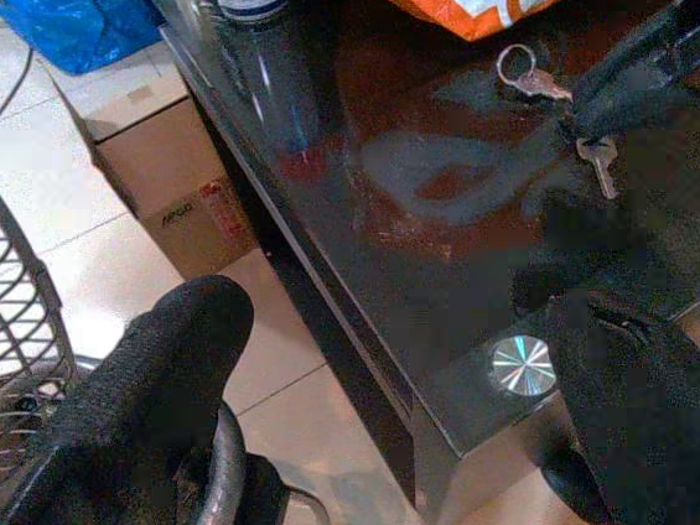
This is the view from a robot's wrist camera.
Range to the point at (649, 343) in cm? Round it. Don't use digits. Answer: Seven centimetres
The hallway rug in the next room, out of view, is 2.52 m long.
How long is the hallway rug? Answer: 2.52 m
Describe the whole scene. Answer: A dark, glossy tabletop holds metal keys, one with a ring, along with a bottle and part of an orange and white bag. Below it is a pale tiled floor with cardboard boxes, a blue plastic item and a wire mesh object at the left edge. Dark gripper parts or fabric-like dark shapes come in from the bottom of the view.
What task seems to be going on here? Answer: The gripper seems to be handling or reaching around some keys on a dark glossy table.
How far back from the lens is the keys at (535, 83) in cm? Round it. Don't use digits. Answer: Thirty centimetres
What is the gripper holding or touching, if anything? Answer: Nothing that can be clearly seen
